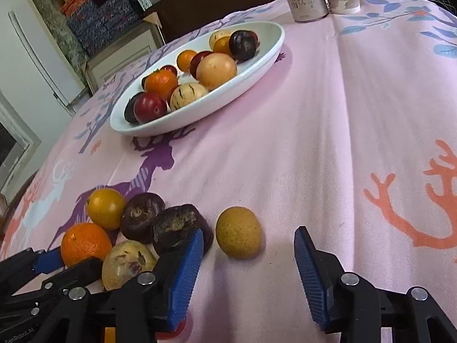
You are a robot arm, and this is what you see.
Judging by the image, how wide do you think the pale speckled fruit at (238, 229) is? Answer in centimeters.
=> 2.5
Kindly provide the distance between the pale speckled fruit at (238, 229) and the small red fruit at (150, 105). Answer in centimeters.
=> 18.7
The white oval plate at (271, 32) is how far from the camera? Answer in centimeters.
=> 28.8
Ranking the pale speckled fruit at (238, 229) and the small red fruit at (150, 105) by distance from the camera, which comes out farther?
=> small red fruit
